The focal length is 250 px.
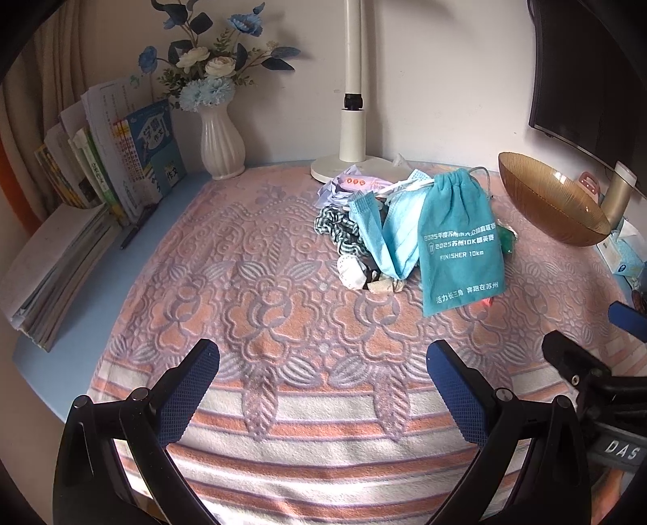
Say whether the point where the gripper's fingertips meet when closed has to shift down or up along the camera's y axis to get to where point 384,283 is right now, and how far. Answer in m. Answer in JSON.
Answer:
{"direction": "up", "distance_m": 0.022}

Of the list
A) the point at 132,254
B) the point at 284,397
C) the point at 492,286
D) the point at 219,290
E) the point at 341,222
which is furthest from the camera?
the point at 132,254

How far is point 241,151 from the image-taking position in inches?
17.62

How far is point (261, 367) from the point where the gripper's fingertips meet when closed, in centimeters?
8.6

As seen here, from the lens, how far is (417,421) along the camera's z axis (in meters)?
0.15

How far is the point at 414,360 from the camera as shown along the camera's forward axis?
18.5 centimetres

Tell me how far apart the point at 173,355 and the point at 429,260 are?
0.799ft

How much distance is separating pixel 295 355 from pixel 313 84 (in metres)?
0.47

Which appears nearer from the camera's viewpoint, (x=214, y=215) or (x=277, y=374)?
(x=277, y=374)

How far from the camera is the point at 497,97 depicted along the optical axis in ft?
1.11

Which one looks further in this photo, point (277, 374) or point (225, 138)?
point (225, 138)

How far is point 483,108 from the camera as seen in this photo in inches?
14.51

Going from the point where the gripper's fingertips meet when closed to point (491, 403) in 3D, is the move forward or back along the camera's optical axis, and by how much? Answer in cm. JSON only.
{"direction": "back", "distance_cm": 7.4}

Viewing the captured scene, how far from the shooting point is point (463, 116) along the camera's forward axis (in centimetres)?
39.6

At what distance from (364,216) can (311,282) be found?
0.291 feet

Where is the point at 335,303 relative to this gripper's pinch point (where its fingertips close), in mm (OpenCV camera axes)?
(14, -4, 99)

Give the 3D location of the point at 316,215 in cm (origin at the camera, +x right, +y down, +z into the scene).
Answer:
(-0.5, -7.2, 32.5)

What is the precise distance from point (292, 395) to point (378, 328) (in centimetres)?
9.3

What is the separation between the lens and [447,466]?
0.12m

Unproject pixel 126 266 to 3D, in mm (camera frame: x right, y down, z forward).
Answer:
(-302, -5, 302)

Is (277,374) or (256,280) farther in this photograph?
(256,280)

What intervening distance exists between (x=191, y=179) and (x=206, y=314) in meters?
0.42

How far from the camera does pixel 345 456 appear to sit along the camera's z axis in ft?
0.44

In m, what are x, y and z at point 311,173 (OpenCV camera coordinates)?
(-0.016, -0.170, 0.415)

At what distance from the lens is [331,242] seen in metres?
0.29

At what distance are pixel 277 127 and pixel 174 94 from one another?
0.24 meters

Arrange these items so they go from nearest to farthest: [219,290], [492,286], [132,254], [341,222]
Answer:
[492,286]
[219,290]
[341,222]
[132,254]
